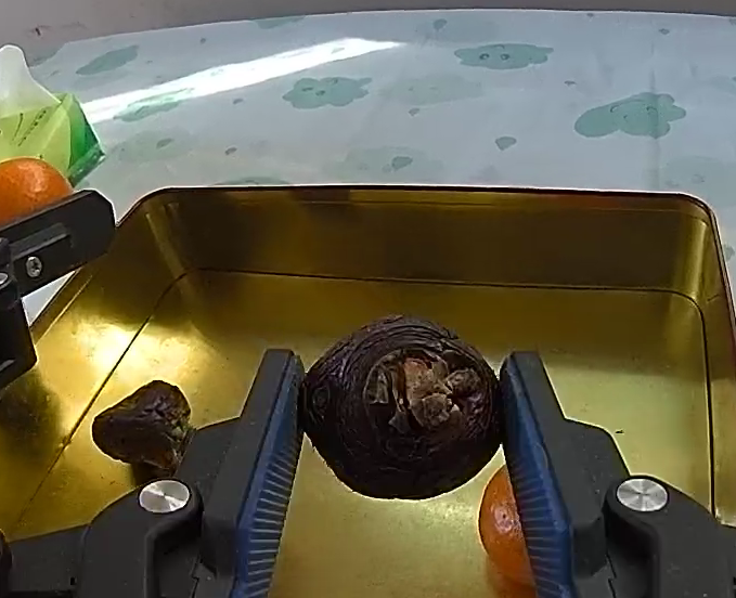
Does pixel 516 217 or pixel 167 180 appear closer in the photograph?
pixel 516 217

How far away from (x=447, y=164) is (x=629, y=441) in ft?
0.623

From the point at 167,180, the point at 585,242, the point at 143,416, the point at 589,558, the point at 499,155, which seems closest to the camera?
the point at 589,558

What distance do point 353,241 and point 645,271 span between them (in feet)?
0.383

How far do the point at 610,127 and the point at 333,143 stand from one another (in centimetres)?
16.0

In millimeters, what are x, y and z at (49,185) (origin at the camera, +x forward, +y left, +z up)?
(168, 88, 29)

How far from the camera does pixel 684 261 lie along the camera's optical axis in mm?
224

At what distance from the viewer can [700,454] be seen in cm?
19.3

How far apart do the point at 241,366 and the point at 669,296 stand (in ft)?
0.558

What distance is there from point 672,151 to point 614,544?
0.947ft

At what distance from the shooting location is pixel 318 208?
0.869 feet

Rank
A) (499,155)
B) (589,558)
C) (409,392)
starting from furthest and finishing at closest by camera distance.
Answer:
1. (499,155)
2. (409,392)
3. (589,558)

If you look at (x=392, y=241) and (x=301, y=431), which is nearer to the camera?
(x=301, y=431)

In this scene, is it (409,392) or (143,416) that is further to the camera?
(143,416)

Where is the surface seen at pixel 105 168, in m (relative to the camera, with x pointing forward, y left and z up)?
(0.422, 0.179, 0.084)

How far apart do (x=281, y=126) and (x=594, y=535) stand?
37.7 centimetres

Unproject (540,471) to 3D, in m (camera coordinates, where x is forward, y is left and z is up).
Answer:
(0.088, -0.023, -0.024)

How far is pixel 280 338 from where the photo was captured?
0.899ft

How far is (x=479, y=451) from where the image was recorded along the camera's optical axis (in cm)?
11.2

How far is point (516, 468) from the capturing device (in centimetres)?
10.2

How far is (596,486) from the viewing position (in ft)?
0.272

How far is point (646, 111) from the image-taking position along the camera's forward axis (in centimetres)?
34.5

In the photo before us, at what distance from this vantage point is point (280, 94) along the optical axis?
449 millimetres
